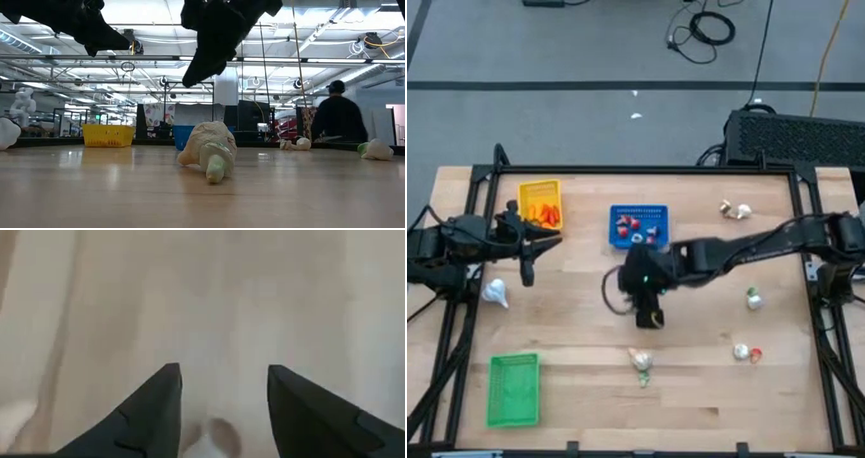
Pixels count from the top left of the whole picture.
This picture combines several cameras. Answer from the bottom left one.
Q: The pale garlic-like bulb at pixel (209, 447): how far in front of the fingers, along the direction the hand points, in inches? Roughly is fine. Number only.
A: 3
Q: Tell me whether the pale garlic-like bulb at pixel (209, 447) is above or below the gripper axis in the wrist view, and how far. I need it in inches. Roughly is fine. Number only. Use signs: + is up.
A: -4
